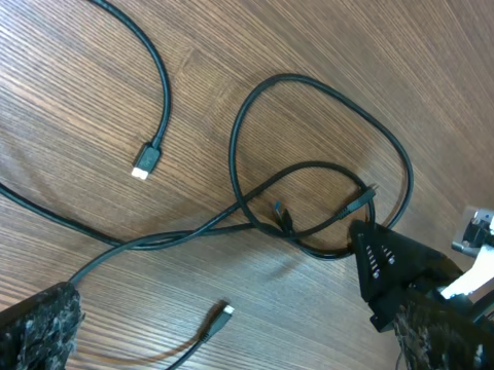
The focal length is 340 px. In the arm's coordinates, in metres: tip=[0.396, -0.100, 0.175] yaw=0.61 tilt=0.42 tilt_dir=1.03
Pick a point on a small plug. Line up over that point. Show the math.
Small plug: at (149, 155)
Where the gripper would land: (151, 165)
Offset right in the image ≈ -0.002 m
Offset up in the image ≈ 0.008 m
Image right, in the arm's axes = (cos(yaw), sin(yaw)) = (cos(0.61), sin(0.61)) = (0.820, 0.573)
Image up, in the arm's axes = (-sin(yaw), cos(yaw)) = (-0.573, 0.820)
Move = offset right × image right + offset up × image up = -0.002 × (0.820, 0.573) + 0.008 × (-0.573, 0.820) = (-0.006, 0.005) m
Goal = tip + move = (0.396, -0.100) + (-0.006, 0.005) = (0.390, -0.095) m
Length of the move = √((-0.006)² + 0.005²) = 0.008 m
Lined up before the move (within 0.02 m)? 0.008 < 0.02, so yes
